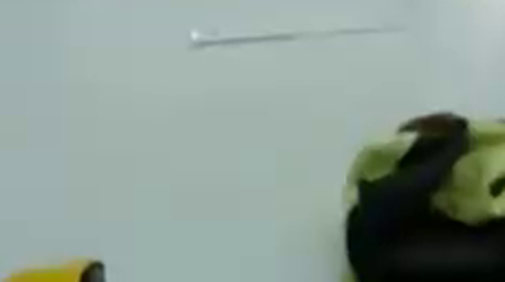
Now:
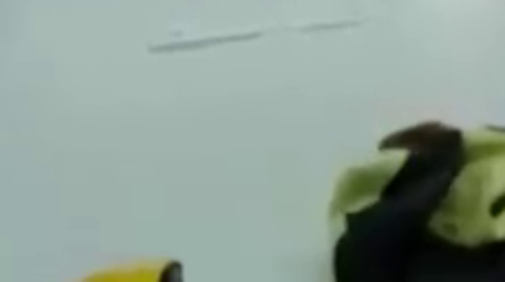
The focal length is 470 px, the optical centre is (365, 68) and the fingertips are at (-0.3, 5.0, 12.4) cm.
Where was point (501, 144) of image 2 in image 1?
out of view
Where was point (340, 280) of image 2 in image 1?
[351, 245]
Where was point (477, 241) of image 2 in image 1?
[476, 217]
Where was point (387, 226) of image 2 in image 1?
[394, 199]
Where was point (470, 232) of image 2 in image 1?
[470, 209]
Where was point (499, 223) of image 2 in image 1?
[497, 203]
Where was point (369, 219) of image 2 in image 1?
[379, 192]
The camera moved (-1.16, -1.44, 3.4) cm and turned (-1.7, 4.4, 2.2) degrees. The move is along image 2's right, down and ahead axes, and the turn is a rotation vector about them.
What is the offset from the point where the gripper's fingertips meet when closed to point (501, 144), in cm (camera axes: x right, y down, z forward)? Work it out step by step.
In image 1: out of view, so can't triangulate
Depth by eye ~ 28.5 cm
Right of the camera ~ 8.6 cm
Down from the camera ~ 4.8 cm
Offset = (right, down, depth) - fingertips = (8.6, 4.8, 28.5) - (-0.3, 5.0, 12.4) = (8.9, -0.2, 16.1) cm
If I closed now, would that point be between the fingertips? no
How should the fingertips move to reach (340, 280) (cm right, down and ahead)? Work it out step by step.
In image 1: (351, 245)
Lens distortion: too large to triangulate
Depth by eye ~ 19.9 cm
Right of the camera ~ -1.2 cm
Down from the camera ~ 9.7 cm
Offset = (right, down, depth) - fingertips = (-1.2, 9.7, 19.9) - (-0.3, 5.0, 12.4) = (-0.9, 4.7, 7.5) cm
If I closed now, would that point be between the fingertips? no
